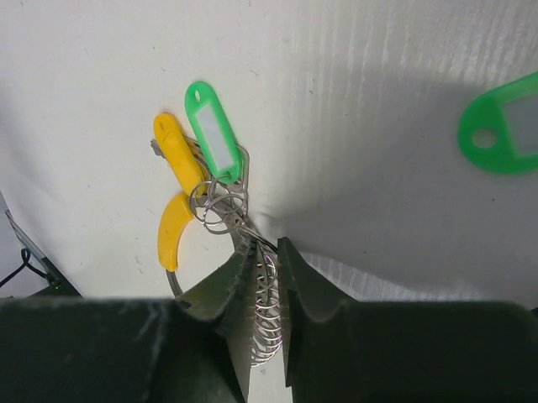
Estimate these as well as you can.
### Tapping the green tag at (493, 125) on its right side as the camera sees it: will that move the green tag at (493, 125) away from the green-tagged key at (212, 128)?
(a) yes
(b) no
(b)

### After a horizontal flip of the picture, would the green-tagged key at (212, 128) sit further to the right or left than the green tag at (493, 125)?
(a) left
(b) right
(b)

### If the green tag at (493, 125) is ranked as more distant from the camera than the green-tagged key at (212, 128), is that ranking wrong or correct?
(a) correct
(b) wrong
(b)

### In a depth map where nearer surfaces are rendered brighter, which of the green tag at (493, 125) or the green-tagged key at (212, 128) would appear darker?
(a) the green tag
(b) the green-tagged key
(b)

